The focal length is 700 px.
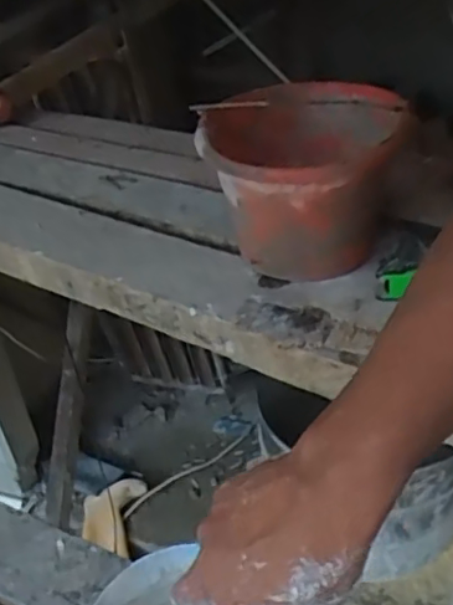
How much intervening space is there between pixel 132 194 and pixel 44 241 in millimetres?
161

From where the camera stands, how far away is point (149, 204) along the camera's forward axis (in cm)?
100.8

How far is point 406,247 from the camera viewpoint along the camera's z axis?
770mm

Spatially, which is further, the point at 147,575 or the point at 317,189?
the point at 317,189

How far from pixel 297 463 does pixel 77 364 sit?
5.505ft

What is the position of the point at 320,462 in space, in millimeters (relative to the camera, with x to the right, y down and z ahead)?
(44, 74, 319)

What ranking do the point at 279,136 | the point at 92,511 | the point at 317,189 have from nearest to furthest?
the point at 317,189 → the point at 279,136 → the point at 92,511

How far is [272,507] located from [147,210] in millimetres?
719

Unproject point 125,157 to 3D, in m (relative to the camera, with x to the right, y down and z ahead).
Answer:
(-0.164, -0.235, 1.143)

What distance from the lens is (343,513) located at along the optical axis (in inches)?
12.29

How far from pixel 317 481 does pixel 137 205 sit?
2.445 feet

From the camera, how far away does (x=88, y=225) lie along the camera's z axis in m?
0.98

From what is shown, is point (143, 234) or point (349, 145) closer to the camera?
point (349, 145)

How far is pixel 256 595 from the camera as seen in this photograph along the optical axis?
32.7 cm

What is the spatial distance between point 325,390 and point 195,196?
39.0 centimetres

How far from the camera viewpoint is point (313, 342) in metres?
0.72

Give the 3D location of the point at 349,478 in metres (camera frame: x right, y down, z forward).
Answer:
(0.055, 0.079, 0.311)

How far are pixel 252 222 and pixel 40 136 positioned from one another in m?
0.66

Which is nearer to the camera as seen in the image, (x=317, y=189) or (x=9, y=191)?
(x=317, y=189)

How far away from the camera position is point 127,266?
0.87 m

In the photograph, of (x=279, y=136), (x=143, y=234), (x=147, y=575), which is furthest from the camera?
(x=143, y=234)

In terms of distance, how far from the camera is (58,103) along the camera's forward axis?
1.91 m

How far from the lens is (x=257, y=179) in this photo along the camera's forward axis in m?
0.69
